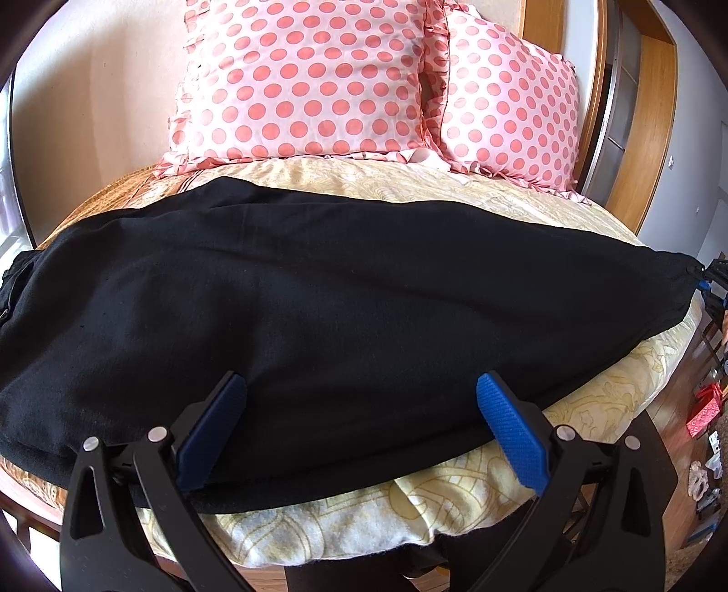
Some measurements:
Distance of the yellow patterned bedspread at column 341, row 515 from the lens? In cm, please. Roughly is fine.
About 8 centimetres
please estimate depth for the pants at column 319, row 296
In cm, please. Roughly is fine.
About 14 centimetres
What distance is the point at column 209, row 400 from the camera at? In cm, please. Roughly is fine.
About 8 centimetres
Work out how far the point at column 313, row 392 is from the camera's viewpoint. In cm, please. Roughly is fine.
About 11 centimetres
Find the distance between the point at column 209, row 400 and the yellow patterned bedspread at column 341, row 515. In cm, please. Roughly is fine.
About 6 centimetres
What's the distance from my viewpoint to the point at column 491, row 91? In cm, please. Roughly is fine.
About 39 centimetres
